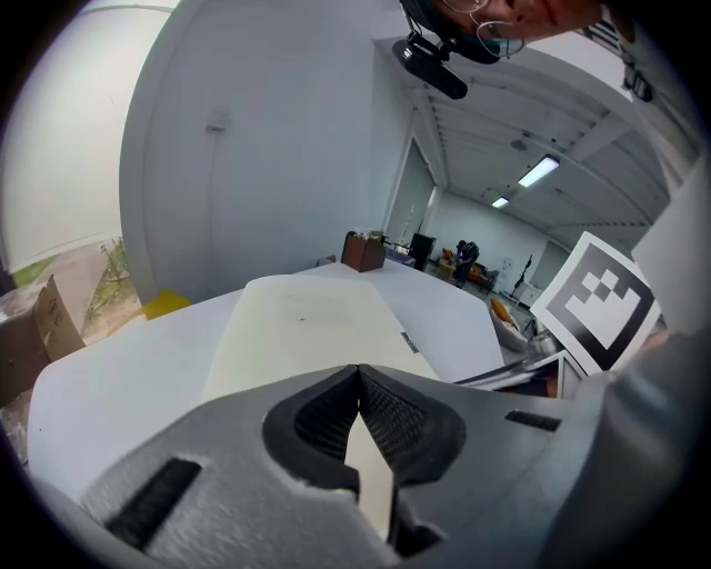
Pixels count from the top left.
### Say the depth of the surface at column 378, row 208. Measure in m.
1.85

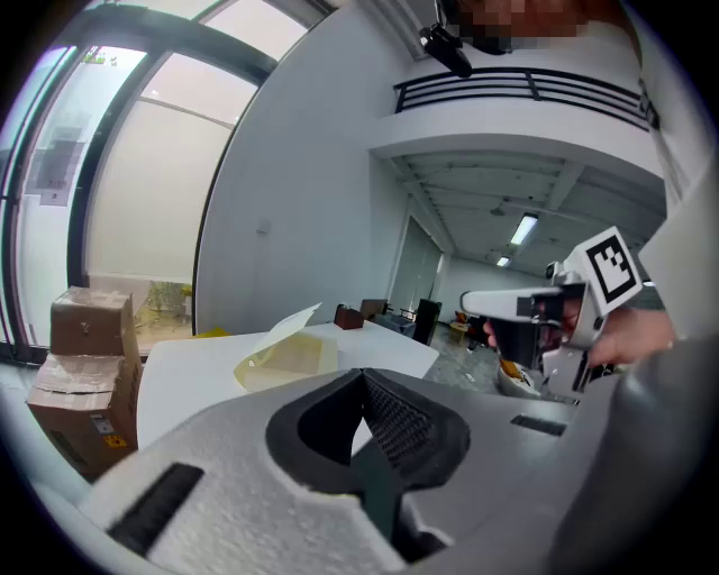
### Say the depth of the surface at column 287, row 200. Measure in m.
1.09

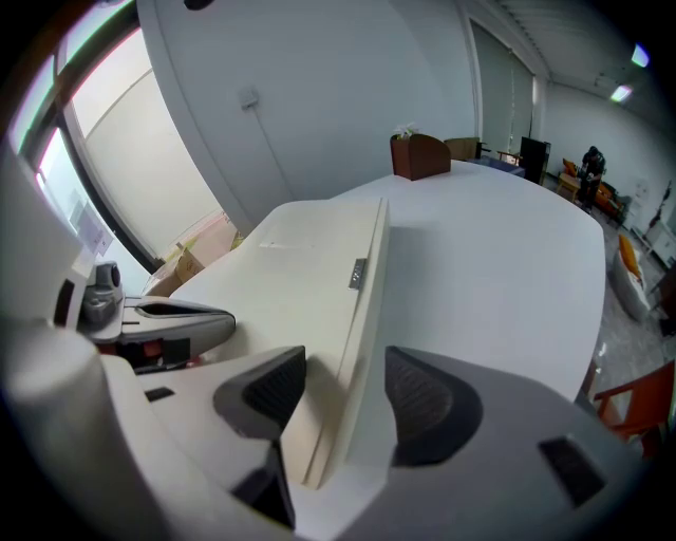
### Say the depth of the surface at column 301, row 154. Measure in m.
0.74

